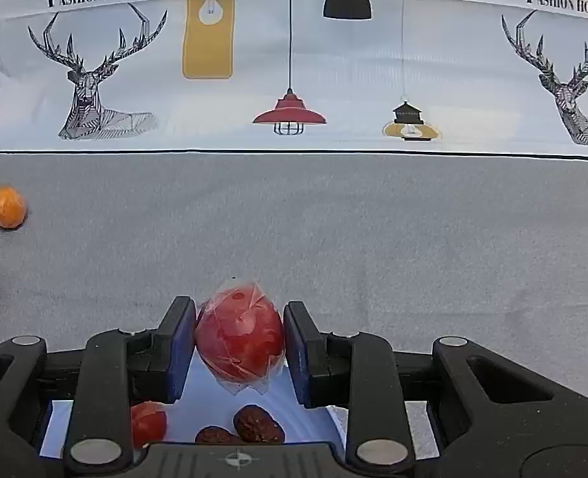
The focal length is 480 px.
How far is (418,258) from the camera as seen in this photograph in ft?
1.250

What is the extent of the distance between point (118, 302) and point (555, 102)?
0.552 meters

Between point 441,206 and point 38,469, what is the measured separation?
1.362 feet

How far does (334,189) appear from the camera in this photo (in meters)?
0.447

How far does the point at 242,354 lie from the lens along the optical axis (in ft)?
0.432

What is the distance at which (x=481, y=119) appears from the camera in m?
0.533

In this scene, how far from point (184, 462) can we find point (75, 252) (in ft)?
1.224

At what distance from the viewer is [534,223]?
1.340ft

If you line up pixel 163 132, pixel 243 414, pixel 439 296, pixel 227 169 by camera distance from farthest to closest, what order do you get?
pixel 163 132, pixel 227 169, pixel 439 296, pixel 243 414

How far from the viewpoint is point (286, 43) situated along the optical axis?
0.543 meters

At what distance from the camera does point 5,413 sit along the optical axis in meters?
0.061

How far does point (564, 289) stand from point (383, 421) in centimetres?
34.7

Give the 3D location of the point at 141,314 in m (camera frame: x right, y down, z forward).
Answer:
(-0.109, 0.056, 0.342)

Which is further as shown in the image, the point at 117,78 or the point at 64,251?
the point at 117,78

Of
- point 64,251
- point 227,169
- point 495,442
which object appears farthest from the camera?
point 227,169

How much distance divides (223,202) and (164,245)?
0.231 ft

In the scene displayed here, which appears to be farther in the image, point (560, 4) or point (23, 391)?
point (560, 4)

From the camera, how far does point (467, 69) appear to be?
1.799 ft

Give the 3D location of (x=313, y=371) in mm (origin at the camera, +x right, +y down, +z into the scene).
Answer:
(5, 29, 104)

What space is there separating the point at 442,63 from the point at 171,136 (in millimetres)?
333

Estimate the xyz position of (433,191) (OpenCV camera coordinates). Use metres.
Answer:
(0.130, -0.042, 0.442)

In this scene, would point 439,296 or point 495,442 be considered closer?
point 495,442

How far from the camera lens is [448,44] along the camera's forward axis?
1.769 feet
